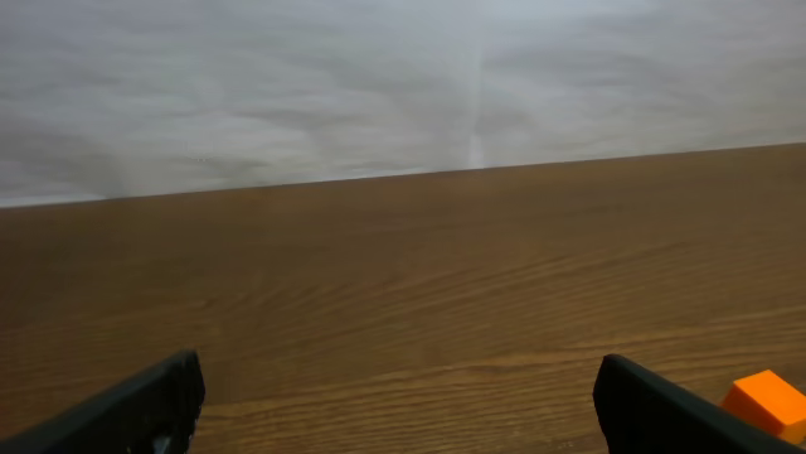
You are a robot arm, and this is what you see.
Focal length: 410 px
need to line the fingers up with the orange cube, which way, left or right?
Right
Which vertical adjustment, up or down in the camera picture, aims the jaws straight at the orange cube?
Down
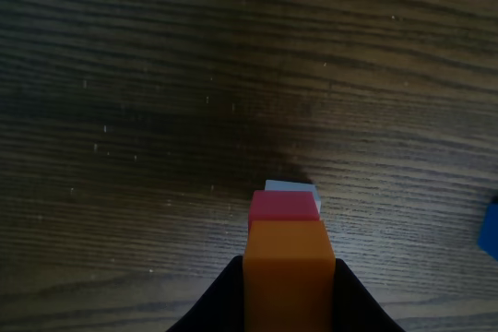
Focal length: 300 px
Which vertical adjustment, up or down in the camera picture, aims the jaws straight at the orange cube at pixel <290, 276>?
Up
